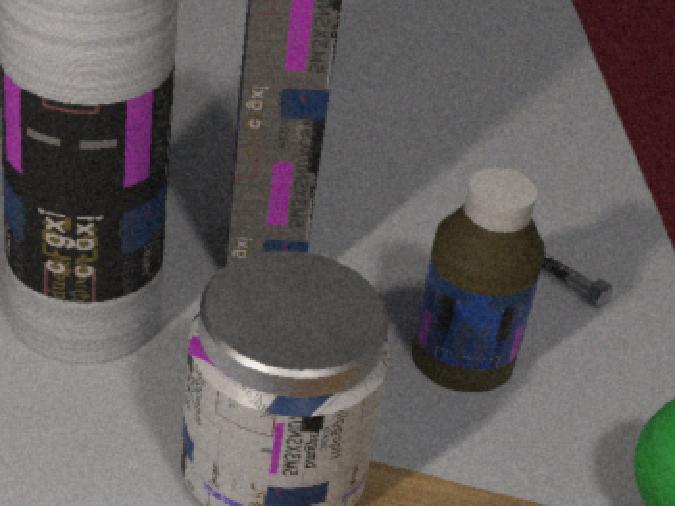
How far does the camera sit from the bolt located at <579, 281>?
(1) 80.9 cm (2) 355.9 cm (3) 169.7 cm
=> (1)
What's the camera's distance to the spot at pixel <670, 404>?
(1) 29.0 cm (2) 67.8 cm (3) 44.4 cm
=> (2)
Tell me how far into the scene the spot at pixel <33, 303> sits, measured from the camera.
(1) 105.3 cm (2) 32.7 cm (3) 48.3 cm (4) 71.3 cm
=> (4)
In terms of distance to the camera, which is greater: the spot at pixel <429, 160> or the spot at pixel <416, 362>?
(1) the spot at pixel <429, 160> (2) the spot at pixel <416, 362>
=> (1)
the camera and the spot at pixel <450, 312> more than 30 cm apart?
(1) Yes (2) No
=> (1)
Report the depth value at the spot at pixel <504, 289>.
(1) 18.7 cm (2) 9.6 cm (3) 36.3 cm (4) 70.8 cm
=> (4)
